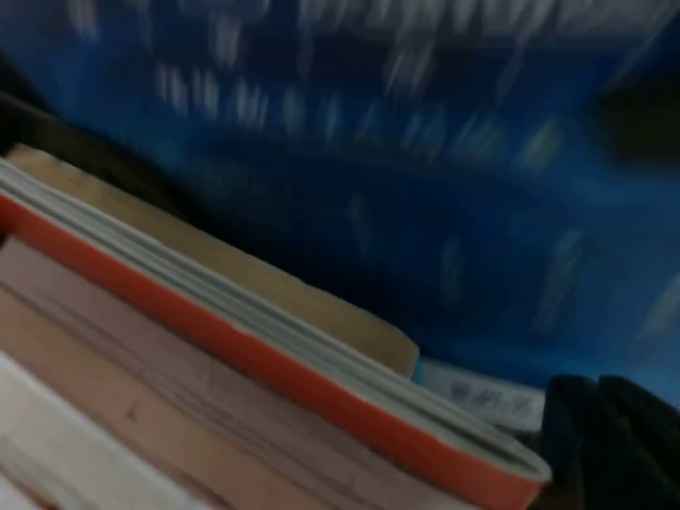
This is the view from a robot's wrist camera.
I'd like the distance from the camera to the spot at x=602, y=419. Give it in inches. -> That's 3.7 inches.
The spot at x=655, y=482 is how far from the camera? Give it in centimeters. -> Maybe 7.8 centimeters.
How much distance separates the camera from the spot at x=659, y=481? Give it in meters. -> The spot at x=659, y=481 sits about 0.078 meters away.
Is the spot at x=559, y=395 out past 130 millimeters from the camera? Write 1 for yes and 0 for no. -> 0
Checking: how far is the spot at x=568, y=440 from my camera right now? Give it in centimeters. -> The spot at x=568, y=440 sits about 9.5 centimeters away.
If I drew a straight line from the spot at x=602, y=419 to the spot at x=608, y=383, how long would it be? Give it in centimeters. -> That's roughly 1.7 centimeters.
